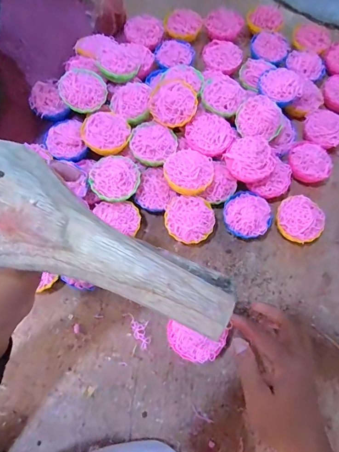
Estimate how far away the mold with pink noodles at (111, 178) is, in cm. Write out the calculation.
Edges: (87, 179), (140, 179)
True size ≈ 6.5 cm
Apparent size = 140 − 87 = 53 px
Focal length ≈ 340 px
Depth = focal length × true size / apparent size = 340 × 6.5 / 53 = 41.7 cm
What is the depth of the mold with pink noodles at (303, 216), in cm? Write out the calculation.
Edges: (275, 219), (325, 219)
True size ≈ 6.6 cm
Apparent size = 325 − 275 = 50 px
Depth = focal length × true size / apparent size = 340 × 6.6 / 50 = 44.9 cm
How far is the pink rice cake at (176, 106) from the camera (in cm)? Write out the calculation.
Edges: (173, 78), (173, 128)
True size ≈ 6.5 cm
Apparent size = 128 − 78 = 50 px
Depth = focal length × true size / apparent size = 340 × 6.5 / 50 = 44.2 cm
